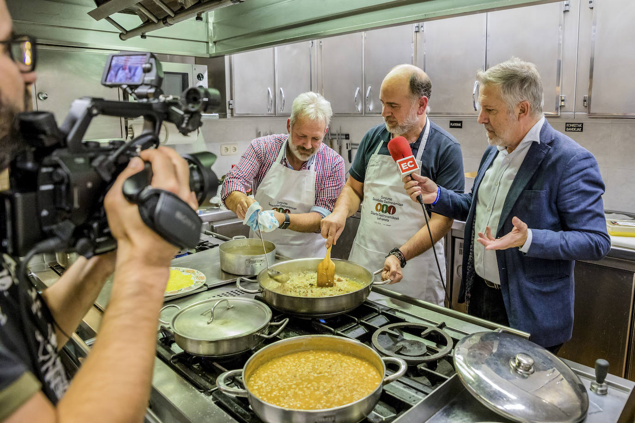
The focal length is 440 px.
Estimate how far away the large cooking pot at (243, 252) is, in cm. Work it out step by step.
Edge pixels: (219, 254), (275, 254)
True size ≈ 25.9 cm
Apparent size = 275 - 219 = 56 px
Depth = focal length * true size / apparent size = 440 * 25.9 / 56 = 203.5 cm
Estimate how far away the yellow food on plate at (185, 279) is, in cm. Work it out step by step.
Edge pixels: (168, 280), (206, 280)
True size ≈ 16.3 cm
Apparent size = 206 - 168 = 38 px
Depth = focal length * true size / apparent size = 440 * 16.3 / 38 = 188.7 cm
